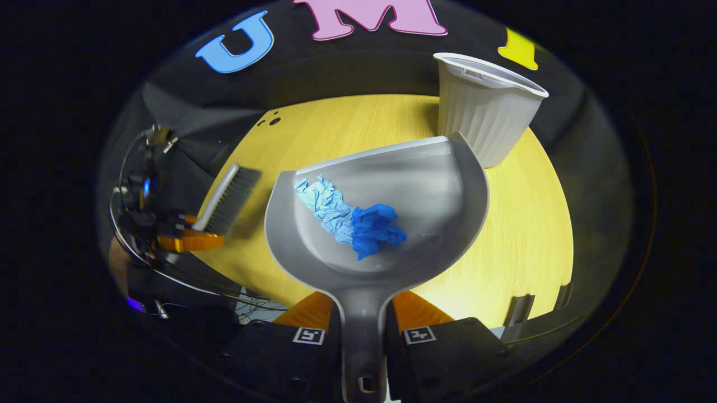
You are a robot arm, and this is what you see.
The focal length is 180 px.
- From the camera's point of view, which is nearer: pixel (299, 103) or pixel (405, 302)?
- It looks like pixel (405, 302) is nearer.
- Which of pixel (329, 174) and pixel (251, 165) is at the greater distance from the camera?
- Pixel (251, 165) is farther.
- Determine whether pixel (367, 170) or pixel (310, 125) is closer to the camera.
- That would be pixel (367, 170).
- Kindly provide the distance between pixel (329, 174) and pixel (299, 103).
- Approximately 62.3 centimeters.
